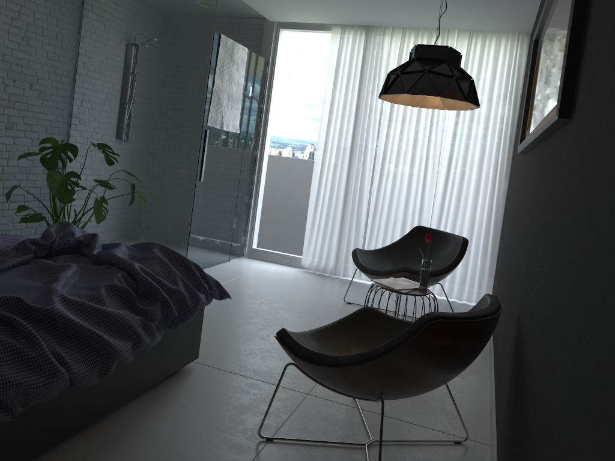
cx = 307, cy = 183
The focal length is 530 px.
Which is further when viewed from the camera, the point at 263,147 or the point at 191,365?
the point at 263,147

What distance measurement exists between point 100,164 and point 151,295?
3030mm

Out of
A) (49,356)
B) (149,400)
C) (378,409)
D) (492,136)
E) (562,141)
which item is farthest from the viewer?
(492,136)

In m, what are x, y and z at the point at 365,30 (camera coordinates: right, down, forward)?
(0.57, -1.50, 5.23)

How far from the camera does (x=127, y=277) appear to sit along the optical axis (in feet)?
6.96

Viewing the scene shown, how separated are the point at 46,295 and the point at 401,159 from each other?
380 cm

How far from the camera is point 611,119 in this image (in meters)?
0.90

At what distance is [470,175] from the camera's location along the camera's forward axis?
192 inches

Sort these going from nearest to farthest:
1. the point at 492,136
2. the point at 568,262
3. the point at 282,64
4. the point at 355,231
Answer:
1. the point at 568,262
2. the point at 492,136
3. the point at 355,231
4. the point at 282,64

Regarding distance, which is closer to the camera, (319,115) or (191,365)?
(191,365)

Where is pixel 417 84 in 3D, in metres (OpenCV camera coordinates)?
(0.61, -0.55, 2.96)

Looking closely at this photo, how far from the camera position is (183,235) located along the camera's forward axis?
456 centimetres

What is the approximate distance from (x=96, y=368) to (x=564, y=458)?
4.82ft

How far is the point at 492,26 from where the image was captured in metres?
4.59

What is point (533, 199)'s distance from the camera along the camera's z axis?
7.02ft

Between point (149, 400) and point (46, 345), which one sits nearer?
point (46, 345)

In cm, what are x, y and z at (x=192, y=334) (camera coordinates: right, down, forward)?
(-58, 76, 267)

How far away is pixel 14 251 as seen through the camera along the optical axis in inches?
94.4

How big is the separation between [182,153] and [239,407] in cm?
263

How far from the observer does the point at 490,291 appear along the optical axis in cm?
483

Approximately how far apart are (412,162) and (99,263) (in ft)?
10.8

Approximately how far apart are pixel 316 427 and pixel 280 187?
138 inches

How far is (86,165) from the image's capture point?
4885 millimetres
